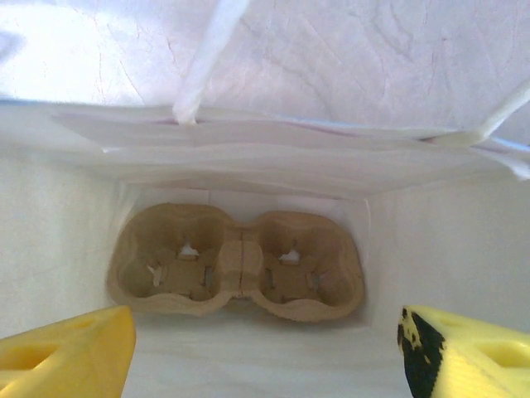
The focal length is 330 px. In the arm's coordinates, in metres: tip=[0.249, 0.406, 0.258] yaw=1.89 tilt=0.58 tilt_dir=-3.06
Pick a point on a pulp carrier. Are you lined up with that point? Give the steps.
Pulp carrier: at (236, 264)
Spot straight below the gripper: (231, 264)
Offset right in the image ≈ 0.004 m
Offset up in the image ≈ 0.000 m
Image right, in the arm's axes = (cos(yaw), sin(yaw)) = (cos(1.89), sin(1.89)) = (-0.314, 0.949)
Image up, in the arm's axes = (-sin(yaw), cos(yaw)) = (-0.949, -0.314)
Move = offset right × image right + offset up × image up = 0.004 × (-0.314, 0.949) + 0.000 × (-0.949, -0.314) = (-0.001, 0.004) m
Goal = tip + move = (0.249, 0.406) + (-0.001, 0.004) = (0.248, 0.410) m
Length of the move = √((-0.001)² + 0.004²) = 0.004 m
Lined up (within 0.02 m)? 0.004 < 0.02, so yes
